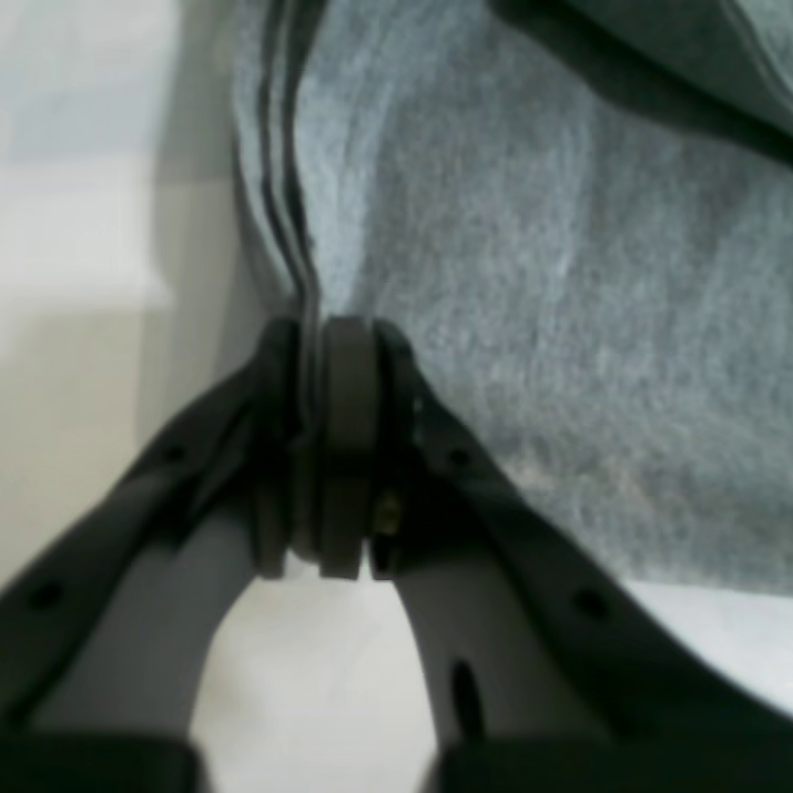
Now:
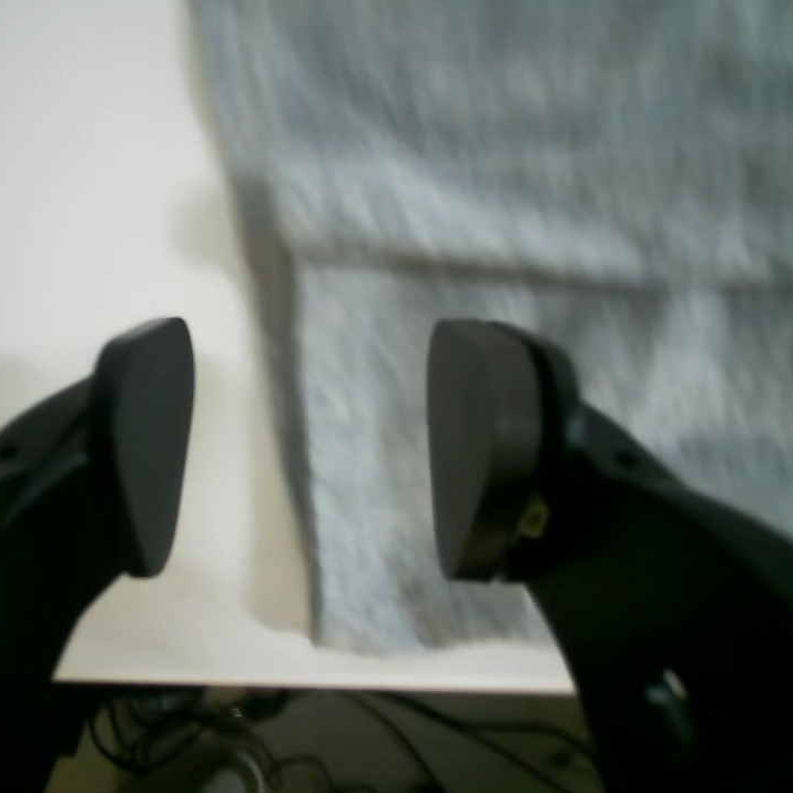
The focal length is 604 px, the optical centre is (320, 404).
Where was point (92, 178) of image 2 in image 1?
out of view
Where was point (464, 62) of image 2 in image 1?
[462, 254]
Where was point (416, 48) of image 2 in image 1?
[402, 210]
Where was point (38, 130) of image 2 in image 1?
out of view
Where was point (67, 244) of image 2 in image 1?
out of view
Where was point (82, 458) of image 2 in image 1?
on the gripper
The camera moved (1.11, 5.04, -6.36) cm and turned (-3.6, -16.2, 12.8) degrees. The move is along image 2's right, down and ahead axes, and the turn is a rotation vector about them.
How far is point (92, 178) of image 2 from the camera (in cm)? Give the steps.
Same point in image 1: out of view, so can't triangulate
Depth by eye: about 20.4 cm
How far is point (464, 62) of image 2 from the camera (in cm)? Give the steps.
Same point in image 1: (462, 254)
Lens distortion: small
Corrected for the turn = (462, 254) rotated by (3.6, 16.2, -12.8) degrees = (616, 142)
Parallax in x = 616 - 464 = 152 px
Pixels from centre = 616 - 320 = 296 px
Depth = (focal length * move right - pixels from centre * move ahead) / parallax = (604 * 1.11 - 296 * (-6.36)) / 152 = (670.44 - (-1882.56)) / 152 = 2553 / 152 = 16.8 cm
